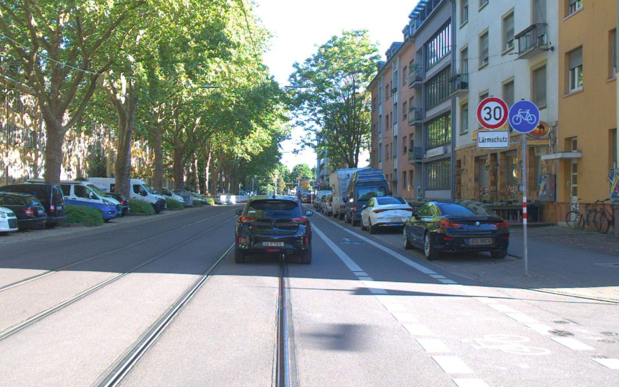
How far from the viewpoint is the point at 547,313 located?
8.47m

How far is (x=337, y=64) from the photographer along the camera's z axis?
220 feet

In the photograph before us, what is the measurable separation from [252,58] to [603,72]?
37.1 metres

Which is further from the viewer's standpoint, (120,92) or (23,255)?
(120,92)

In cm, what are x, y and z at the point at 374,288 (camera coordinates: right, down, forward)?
(106, 148, 1026)

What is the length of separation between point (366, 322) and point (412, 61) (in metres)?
47.3

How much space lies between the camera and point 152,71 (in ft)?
115

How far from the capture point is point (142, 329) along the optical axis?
23.2ft

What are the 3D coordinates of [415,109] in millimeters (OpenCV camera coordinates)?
(8037, -6044, 47713)

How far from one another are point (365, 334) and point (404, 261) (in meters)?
8.19

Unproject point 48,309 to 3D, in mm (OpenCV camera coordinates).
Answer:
(-3499, 1477, 8350)

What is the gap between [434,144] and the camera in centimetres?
4496

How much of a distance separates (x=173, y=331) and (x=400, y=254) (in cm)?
1023

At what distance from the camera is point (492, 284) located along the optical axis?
1141 centimetres

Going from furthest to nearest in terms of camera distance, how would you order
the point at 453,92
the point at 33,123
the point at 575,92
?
the point at 33,123, the point at 453,92, the point at 575,92

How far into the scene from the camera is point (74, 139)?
223 feet

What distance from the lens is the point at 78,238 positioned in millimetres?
20984

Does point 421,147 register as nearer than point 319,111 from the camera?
Yes

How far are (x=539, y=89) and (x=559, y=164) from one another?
411 centimetres

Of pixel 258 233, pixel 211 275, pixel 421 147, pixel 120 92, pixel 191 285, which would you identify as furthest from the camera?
pixel 421 147

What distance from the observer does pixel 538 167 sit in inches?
1093

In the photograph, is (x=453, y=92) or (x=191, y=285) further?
(x=453, y=92)

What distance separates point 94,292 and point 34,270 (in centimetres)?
316
